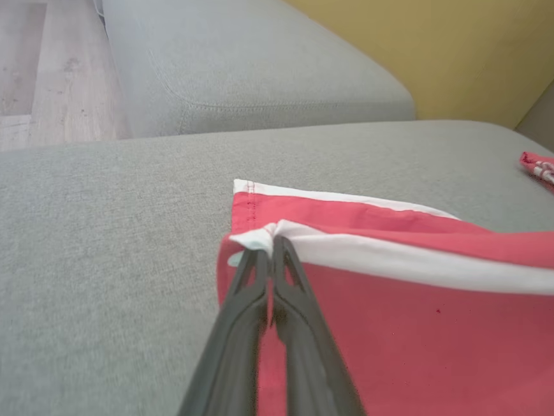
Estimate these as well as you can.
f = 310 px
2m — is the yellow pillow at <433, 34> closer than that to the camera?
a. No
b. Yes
b. Yes
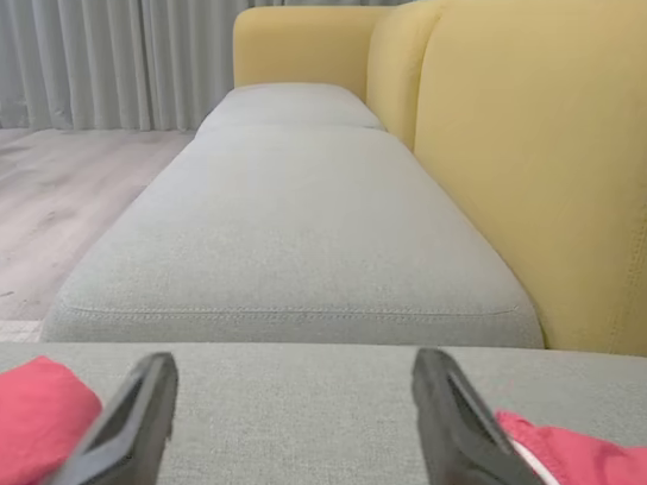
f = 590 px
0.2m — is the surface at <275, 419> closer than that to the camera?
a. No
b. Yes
a. No
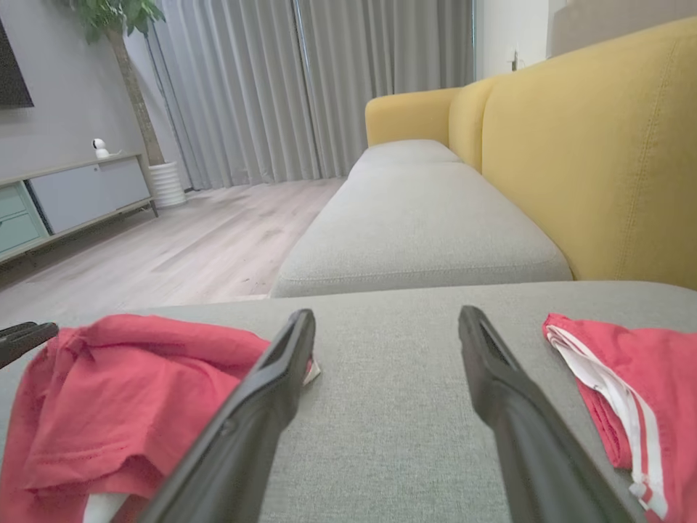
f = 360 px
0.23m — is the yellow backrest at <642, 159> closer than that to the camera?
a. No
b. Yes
a. No
